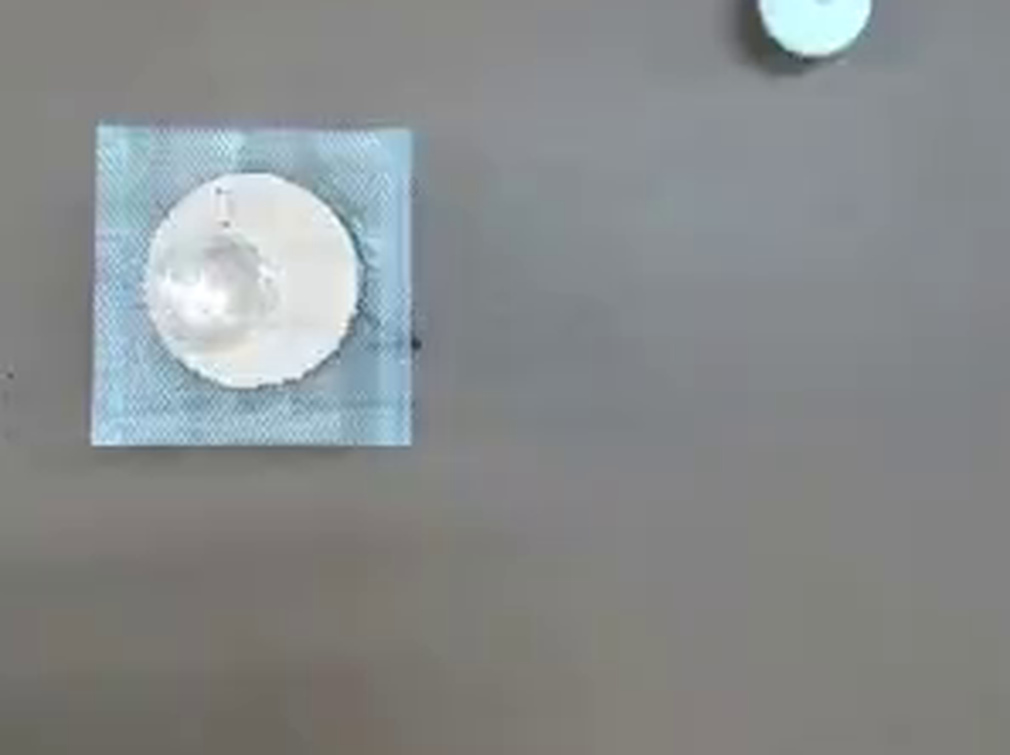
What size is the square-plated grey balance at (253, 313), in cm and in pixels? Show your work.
True size ≈ 12.3 cm
Edges: (253, 130), (253, 443)
Size in the image = 443 - 130 = 313 px
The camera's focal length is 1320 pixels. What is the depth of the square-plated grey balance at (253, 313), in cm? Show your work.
Depth = focal length · true size / size in the image = 1320 · 12.3 / 313 = 51.9 cm
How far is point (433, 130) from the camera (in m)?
0.638
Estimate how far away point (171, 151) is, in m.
0.518
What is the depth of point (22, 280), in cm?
64.5
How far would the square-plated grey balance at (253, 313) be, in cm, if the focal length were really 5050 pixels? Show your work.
Depth = focal length · true size / size in the image = 5050 · 12.3 / 313 = 198.5 cm
